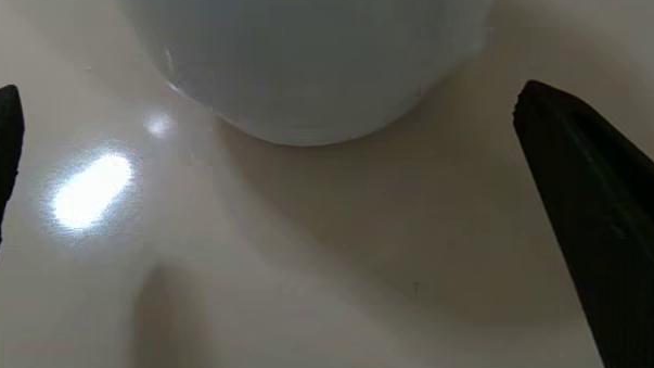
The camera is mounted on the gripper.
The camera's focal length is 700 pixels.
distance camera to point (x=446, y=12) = 12.7cm
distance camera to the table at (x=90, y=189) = 16.8cm
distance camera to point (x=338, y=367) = 14.8cm
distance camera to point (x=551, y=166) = 11.7cm
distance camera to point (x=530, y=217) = 15.7cm
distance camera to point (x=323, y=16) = 11.1cm
